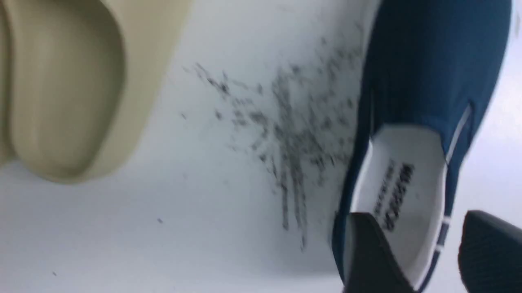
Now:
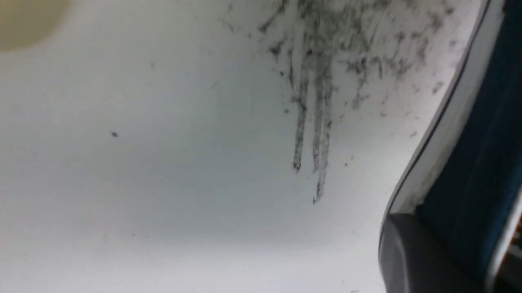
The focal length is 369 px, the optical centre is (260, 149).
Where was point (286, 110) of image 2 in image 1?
[273, 192]
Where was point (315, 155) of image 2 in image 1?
[298, 218]
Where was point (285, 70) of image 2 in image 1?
[270, 167]
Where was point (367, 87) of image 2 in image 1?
[326, 172]
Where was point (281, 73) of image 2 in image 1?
[267, 169]
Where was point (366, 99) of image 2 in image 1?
[326, 179]
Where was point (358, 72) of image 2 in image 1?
[318, 164]
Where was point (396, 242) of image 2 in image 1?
on the gripper
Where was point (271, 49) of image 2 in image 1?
[260, 158]
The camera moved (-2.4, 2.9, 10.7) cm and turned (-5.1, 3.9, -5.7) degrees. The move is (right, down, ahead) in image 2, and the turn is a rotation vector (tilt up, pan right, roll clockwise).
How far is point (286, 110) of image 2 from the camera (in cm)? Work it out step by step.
Match in image 1: (273, 192)
Lens distortion: small
Corrected for the turn = (273, 192) rotated by (5.1, -3.9, 5.7) degrees = (245, 159)
Disparity in y = 159 - 110 = 49 px
Pixels from centre = 159 - 149 = 10 px
Depth = (focal length · move down - pixels from centre · move ahead) / disparity = (369 · 2.9 - 10 · 10.7) / 49 = (1070.1 - 107) / 49 = 963.1 / 49 = 19.7 cm
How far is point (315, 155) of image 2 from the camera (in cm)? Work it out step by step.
Match in image 1: (298, 218)
Lens distortion: small
Corrected for the turn = (298, 218) rotated by (5.1, -3.9, 5.7) degrees = (267, 186)
Disparity in x = 267 - 315 = -48 px
Pixels from centre = 267 - 260 = 7 px
Depth = (focal length · move right - pixels from centre · move ahead) / disparity = (369 · (-2.4) - 7 · 10.7) / (-48) = (-885.6 - 74.9) / (-48) = -960.5 / (-48) = 20.0 cm
